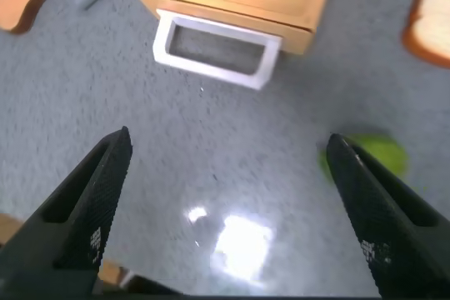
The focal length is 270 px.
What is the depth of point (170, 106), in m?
0.370
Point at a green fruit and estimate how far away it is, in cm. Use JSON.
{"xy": [379, 145], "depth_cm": 26.9}
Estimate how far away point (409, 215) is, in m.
0.079
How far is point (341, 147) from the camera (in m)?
0.110
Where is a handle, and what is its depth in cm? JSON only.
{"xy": [253, 80], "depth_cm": 30.4}
